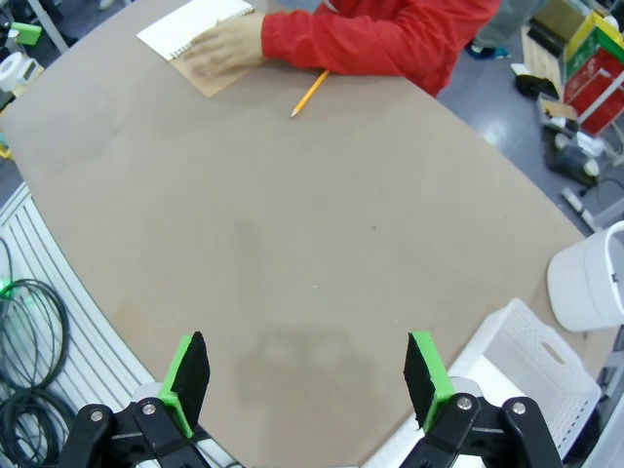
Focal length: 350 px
How far is the basket at [531, 356] from me, looking through this camera? Answer: 405 millimetres
depth of the spot at [398, 56] Answer: 503 millimetres
Need to know if the spot at [594, 152] is further from the camera than the spot at [321, 239]. Reply YES or NO. Answer: YES
Check whether the spot at [166, 86] lies at a greater depth than the spot at [221, 347]. Reply YES or NO. Answer: YES
How far apart, point to point, are the basket at [531, 356] and the spot at [611, 174]? Answer: 2036 millimetres
i need the depth for the spot at [611, 174] Answer: 1590 millimetres
How far away from the viewer does the spot at [458, 358] sit? Answer: 417 millimetres
how far away is the spot at [458, 358] from the spot at [166, 86] Answer: 624 millimetres
